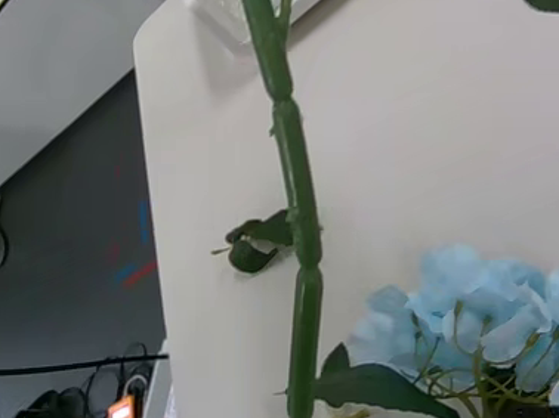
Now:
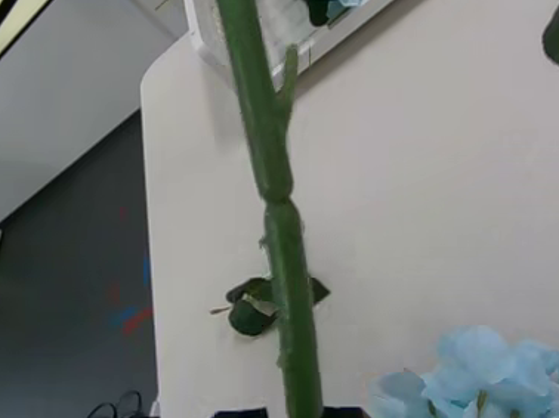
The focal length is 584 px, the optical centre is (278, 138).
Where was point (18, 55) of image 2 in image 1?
[6, 20]
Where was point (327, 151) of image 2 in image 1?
[317, 99]
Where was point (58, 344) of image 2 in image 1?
[63, 302]
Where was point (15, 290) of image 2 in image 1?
[17, 252]
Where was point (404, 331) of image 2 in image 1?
[392, 260]
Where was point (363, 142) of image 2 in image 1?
[351, 89]
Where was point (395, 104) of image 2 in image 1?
[381, 51]
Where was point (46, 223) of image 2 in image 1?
[44, 187]
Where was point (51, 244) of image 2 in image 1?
[50, 207]
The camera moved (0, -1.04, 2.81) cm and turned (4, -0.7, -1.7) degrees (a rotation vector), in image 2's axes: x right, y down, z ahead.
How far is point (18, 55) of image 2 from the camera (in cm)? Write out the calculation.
Match in image 1: (6, 20)
Lens distortion: small
With the camera's turn undone = (6, 20) rotated by (-4, 0.7, 1.7) degrees = (21, 55)
Shift in x = 21 - 18 = 3 px, too small to triangulate
Depth ≈ 250.0 cm
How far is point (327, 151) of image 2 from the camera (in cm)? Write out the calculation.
Match in image 1: (317, 99)
Lens distortion: small
With the camera's turn undone = (317, 99) rotated by (-4, 0.7, 1.7) degrees = (325, 141)
Shift in y = 141 - 151 = -10 px
Pixels from centre = 141 - 138 = 3 px
Depth = (focal length * move down - pixels from centre * move ahead) / shift = (584 * (-1.04) - 3 * 2.81) / (-10) = (-607.36 - 8.43) / (-10) = -615.79 / (-10) = 61.6 cm
